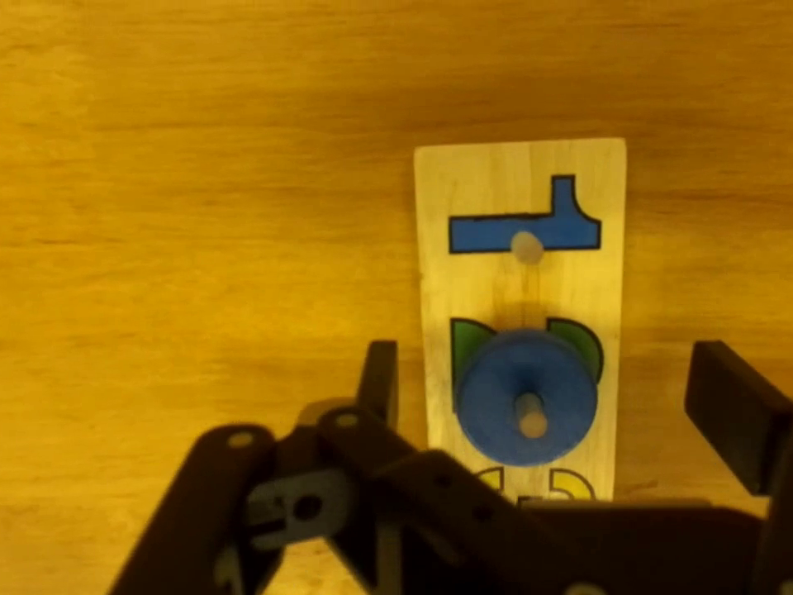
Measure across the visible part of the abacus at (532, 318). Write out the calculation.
Physical span ~ 5.6 cm
Edge pixels: (421, 320), (620, 318)
Apparent span = sqrt((620 - 421)**2 + (320 - 318)**2) = 199 px
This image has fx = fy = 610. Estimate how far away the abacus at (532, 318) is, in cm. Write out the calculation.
Distance = focal length * physical span / apparent span = 610 * 5.6 / 199 = 17.2 cm
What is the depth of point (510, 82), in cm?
15.7
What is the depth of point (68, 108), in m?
0.161
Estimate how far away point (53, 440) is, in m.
0.188
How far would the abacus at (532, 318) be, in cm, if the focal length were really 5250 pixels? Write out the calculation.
Distance = focal length * physical span / apparent span = 5250 * 5.6 / 199 = 147.7 cm
